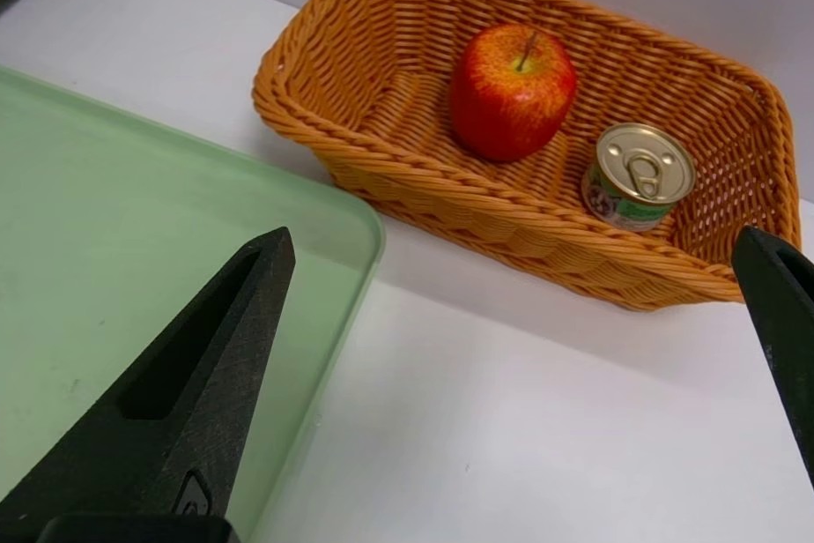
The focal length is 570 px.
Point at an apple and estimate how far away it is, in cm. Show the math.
Location: (514, 73)
Edges: (478, 154), (540, 31)
Apparent size = sqrt((540 - 478)**2 + (154 - 31)**2) = 138 px
Real size ~ 8.5 cm
Depth = focal length * real size / apparent size = 570 * 8.5 / 138 = 35.1 cm
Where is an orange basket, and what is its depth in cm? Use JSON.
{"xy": [357, 64], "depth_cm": 36.8}
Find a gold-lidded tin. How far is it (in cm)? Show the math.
Location: (639, 179)
Edges: (596, 158), (680, 199)
Apparent size = sqrt((680 - 596)**2 + (199 - 158)**2) = 93 px
Real size ~ 5.8 cm
Depth = focal length * real size / apparent size = 570 * 5.8 / 93 = 35.5 cm
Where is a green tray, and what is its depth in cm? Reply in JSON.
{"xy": [75, 211], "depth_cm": 31.1}
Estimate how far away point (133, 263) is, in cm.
30.4
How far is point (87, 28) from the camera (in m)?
0.39
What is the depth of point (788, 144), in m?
0.35
